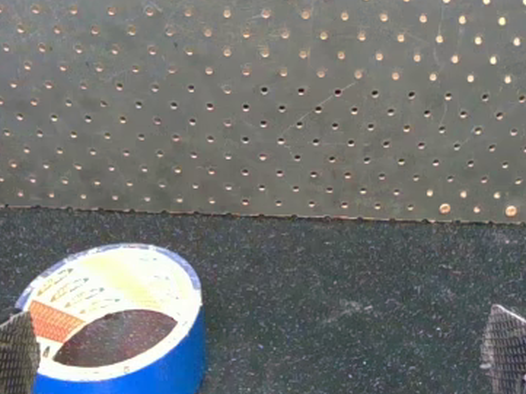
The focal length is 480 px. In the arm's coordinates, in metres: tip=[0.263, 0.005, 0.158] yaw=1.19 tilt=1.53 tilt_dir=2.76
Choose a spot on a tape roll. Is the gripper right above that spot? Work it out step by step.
Tape roll: pixel (112, 280)
Spot straight below the gripper: below the picture
Gap right in the picture ≈ -0.087 m
Gap up in the picture ≈ 0.137 m
Picture right, in the arm's axes = (cos(yaw), sin(yaw)) = (cos(1.19), sin(1.19)) = (0.372, 0.928)
Picture up, in the arm's axes = (-sin(yaw), cos(yaw)) = (-0.928, 0.372)
Move = gap right · picture right + gap up · picture up = -0.087 · (0.372, 0.928) + 0.137 · (-0.928, 0.372) = (-0.160, -0.030) m
Goal = tip + move = (0.263, 0.005) + (-0.160, -0.030) = (0.103, -0.025) m
Length of the move = √((-0.160)² + (-0.030)²) = 0.163 m
Lined up (within 0.02 m)? 0.163 ≥ 0.02, so no
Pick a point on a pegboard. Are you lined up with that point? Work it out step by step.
Pegboard: pixel (382, 60)
Spot straight below the gripper: below the picture
Gap right in the picture ≈ 0.078 m
Gap up in the picture ≈ 0.248 m
Picture right, in the arm's axes = (cos(yaw), sin(yaw)) = (cos(1.19), sin(1.19)) = (0.372, 0.928)
Picture up, in the arm's axes = (-sin(yaw), cos(yaw)) = (-0.928, 0.372)
Move = gap right · picture right + gap up · picture up = 0.078 · (0.372, 0.928) + 0.248 · (-0.928, 0.372) = (-0.201, 0.165) m
Goal = tip + move = (0.263, 0.005) + (-0.201, 0.165) = (0.062, 0.170) m
Length of the move = √((-0.201)² + 0.165²) = 0.260 m
Lined up (within 0.02 m)? 0.260 ≥ 0.02, so no
